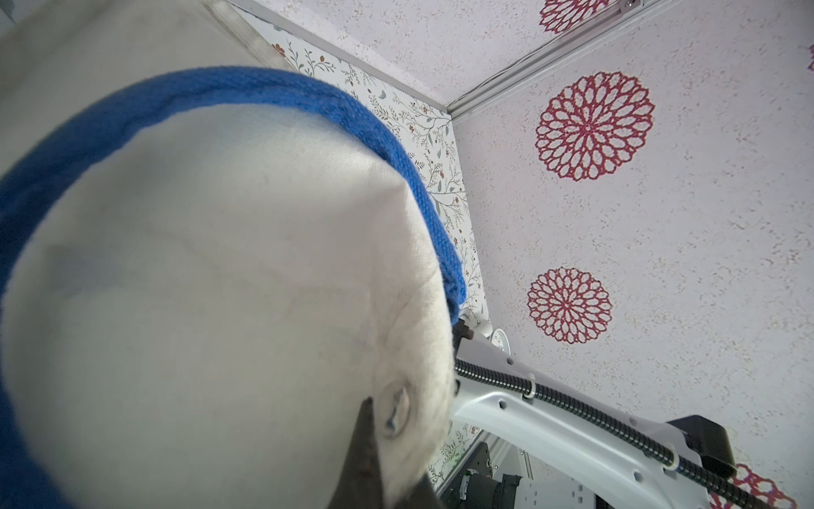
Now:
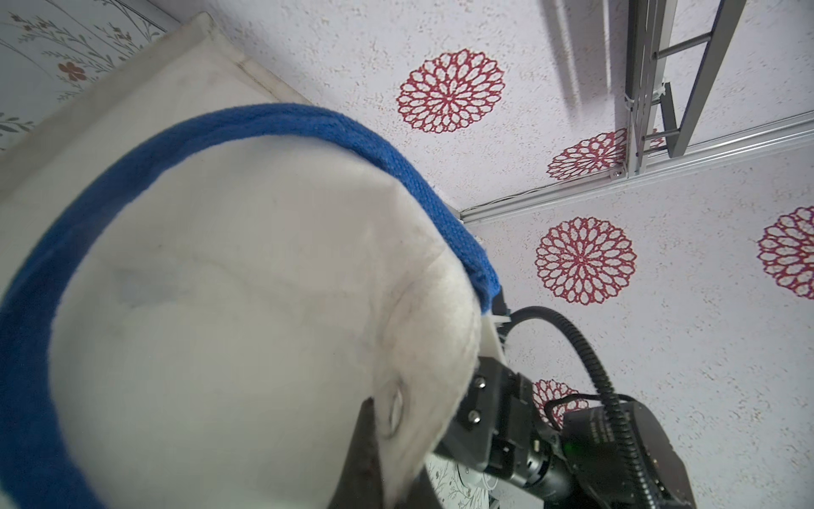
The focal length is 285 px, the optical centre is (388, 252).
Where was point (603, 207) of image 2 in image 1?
[612, 56]
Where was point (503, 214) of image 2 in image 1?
[495, 97]
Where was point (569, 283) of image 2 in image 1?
[575, 158]
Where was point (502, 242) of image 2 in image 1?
[497, 132]
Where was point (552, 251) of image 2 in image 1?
[554, 126]
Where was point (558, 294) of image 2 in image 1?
[564, 174]
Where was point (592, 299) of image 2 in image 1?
[602, 171]
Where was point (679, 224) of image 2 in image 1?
[710, 50]
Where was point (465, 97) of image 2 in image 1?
out of view
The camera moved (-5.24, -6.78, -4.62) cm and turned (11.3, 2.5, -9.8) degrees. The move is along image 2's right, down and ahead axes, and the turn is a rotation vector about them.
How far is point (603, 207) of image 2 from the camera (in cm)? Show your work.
Same point in image 1: (612, 56)
Lens distortion: small, but non-square pixels can throw off triangulation
Depth by eye ≈ 70.1 cm
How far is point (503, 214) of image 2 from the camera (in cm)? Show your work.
Same point in image 1: (495, 97)
Lens distortion: small, but non-square pixels can throw off triangulation
Depth by eye ≈ 84.0 cm
